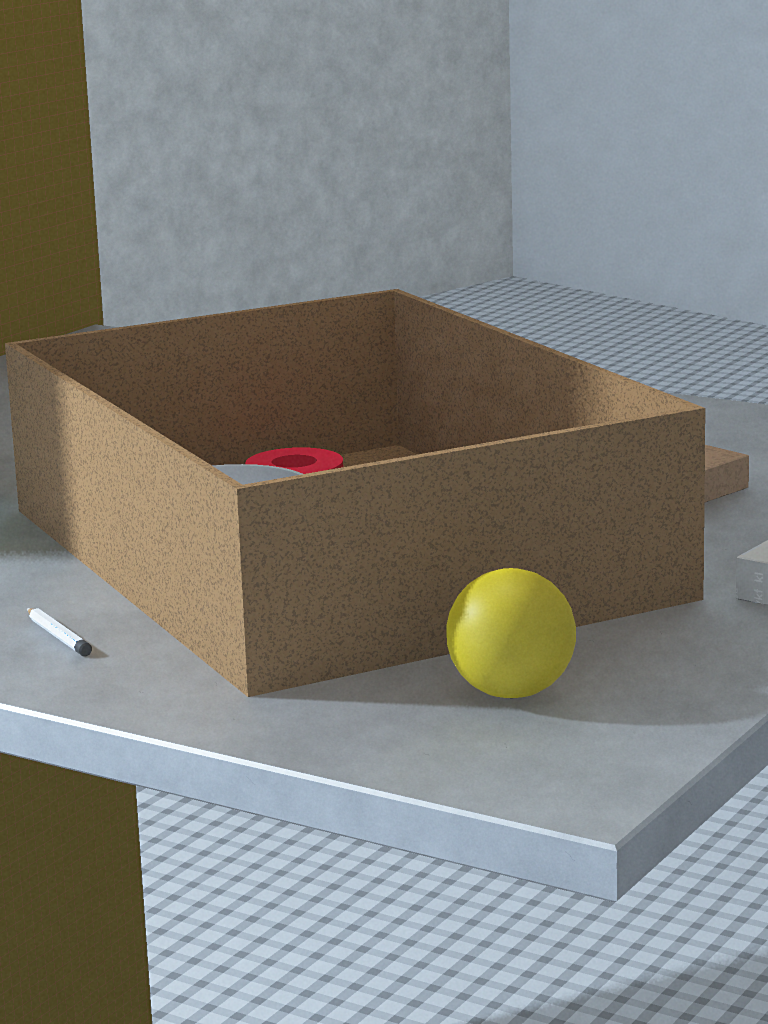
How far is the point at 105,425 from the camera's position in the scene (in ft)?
4.723

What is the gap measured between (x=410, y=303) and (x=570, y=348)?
3.870 meters

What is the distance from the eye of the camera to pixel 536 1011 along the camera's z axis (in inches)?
102.84

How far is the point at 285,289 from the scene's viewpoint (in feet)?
19.116

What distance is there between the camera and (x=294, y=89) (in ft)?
18.747

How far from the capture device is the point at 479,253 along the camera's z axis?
623.8 cm

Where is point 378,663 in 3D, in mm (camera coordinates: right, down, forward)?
(-3, 86, 1329)

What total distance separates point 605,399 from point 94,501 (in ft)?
1.075

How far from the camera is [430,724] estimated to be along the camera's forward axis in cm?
125.1

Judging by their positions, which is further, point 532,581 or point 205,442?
point 205,442

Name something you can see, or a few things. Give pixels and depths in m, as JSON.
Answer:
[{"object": "pencil", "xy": [60, 632], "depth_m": 1.385}]

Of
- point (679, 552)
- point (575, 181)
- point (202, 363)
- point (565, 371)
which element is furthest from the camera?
point (575, 181)

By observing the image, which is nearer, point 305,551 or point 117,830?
point 305,551

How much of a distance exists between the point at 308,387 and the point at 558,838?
2.145 ft

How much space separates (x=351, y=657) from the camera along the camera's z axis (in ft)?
4.331

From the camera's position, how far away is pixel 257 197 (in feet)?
18.729

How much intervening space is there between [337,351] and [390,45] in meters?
4.303

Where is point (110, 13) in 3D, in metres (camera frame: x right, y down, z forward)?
(-0.618, -1.127, 5.322)
